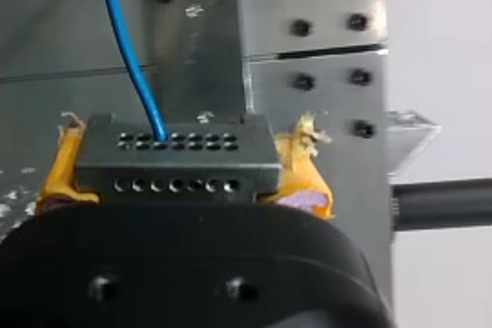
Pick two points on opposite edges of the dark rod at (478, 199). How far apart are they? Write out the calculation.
Actual size ~ 2.7 cm
Edge pixels: (477, 181), (480, 224)
Apparent size = sqrt((480 - 477)**2 + (224 - 181)**2) = 43 px
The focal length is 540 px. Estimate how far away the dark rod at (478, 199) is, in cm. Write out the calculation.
Depth = focal length * actual size / apparent size = 540 * 2.7 / 43 = 33.9 cm
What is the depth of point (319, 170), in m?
0.318
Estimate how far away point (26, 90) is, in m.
0.322
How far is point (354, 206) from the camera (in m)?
0.321
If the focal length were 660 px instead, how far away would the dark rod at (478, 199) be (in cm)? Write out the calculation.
Depth = focal length * actual size / apparent size = 660 * 2.7 / 43 = 41.4 cm
